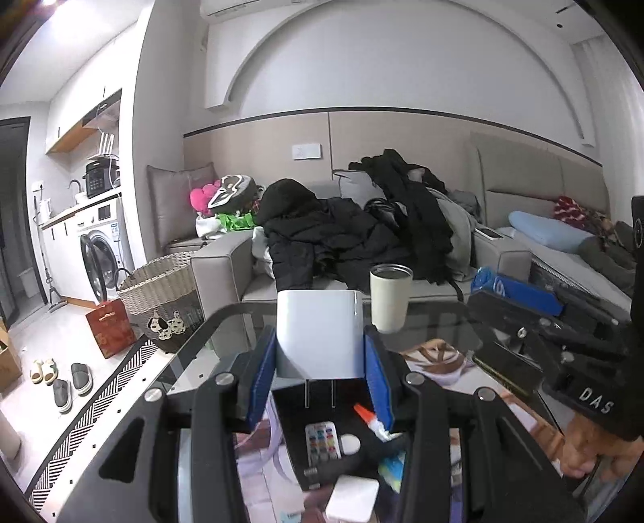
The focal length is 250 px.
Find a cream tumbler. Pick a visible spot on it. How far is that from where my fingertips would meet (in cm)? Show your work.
Where the fingertips would meet: pixel (320, 331), depth ≈ 13.1 cm
Cream tumbler: pixel (389, 298), depth ≈ 46.0 cm
Forward = object depth - fingertip depth = 46.0 - 13.1 = 32.9 cm
Right of the fingertips ≈ 13.2 cm
Down from the fingertips ≈ 2.5 cm
Straight-line distance = sqrt(forward^2 + right^2 + down^2) = sqrt(32.9^2 + 13.2^2 + 2.5^2) = 35.5 cm
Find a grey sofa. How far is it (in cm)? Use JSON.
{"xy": [226, 266], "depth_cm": 84.0}
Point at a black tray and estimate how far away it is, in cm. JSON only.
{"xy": [346, 459], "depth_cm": 18.8}
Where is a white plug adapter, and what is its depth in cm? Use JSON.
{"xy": [320, 334], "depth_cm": 11.0}
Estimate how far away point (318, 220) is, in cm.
112.1
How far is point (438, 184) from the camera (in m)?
1.283
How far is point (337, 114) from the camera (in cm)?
130.2
